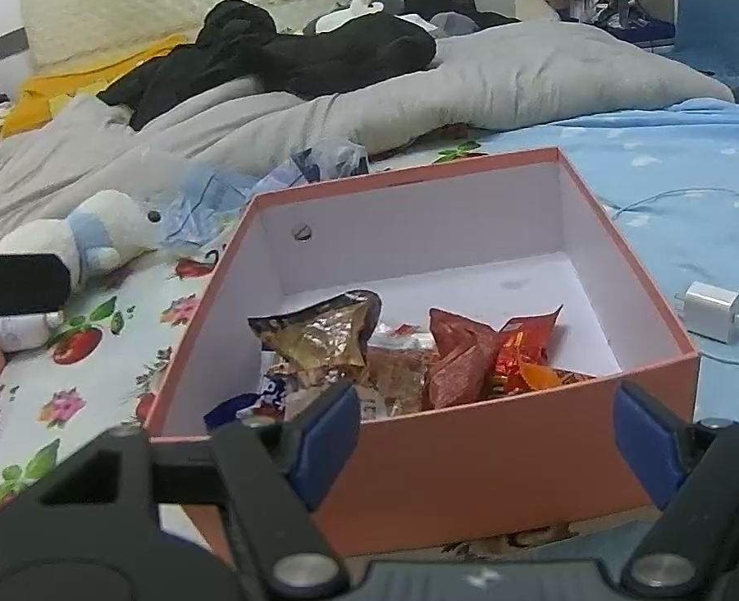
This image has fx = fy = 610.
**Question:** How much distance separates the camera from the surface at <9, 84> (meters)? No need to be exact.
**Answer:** 2.07 m.

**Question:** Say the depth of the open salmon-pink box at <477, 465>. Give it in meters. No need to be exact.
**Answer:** 0.31 m.

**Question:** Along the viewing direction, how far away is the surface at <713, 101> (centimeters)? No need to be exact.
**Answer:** 86 cm.

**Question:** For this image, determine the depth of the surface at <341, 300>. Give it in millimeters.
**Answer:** 449 mm.

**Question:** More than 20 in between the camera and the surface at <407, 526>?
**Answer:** No.

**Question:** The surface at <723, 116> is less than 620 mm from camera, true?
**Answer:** No.

